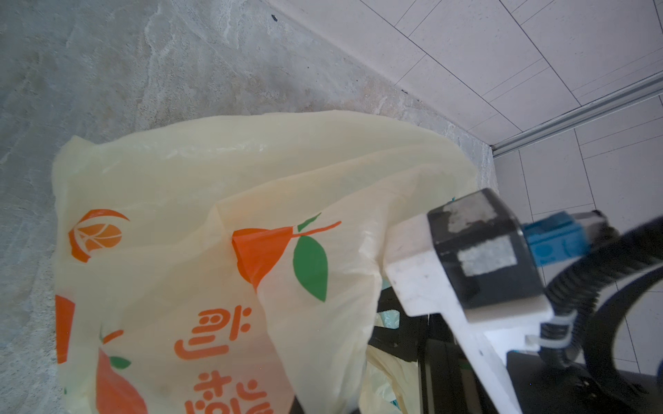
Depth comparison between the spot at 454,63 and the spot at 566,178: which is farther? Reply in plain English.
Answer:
The more distant is the spot at 566,178.
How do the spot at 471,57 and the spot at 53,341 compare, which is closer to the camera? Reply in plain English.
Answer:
Closer: the spot at 53,341
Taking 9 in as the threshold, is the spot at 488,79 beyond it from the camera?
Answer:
yep
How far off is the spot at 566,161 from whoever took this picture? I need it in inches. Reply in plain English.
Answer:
It's about 25.1 in away.
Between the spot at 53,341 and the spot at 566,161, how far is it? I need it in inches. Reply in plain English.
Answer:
Around 40.7 in.
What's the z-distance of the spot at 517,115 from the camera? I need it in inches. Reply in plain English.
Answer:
24.9 in or so.
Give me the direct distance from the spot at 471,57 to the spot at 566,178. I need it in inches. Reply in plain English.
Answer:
I get 17.5 in.
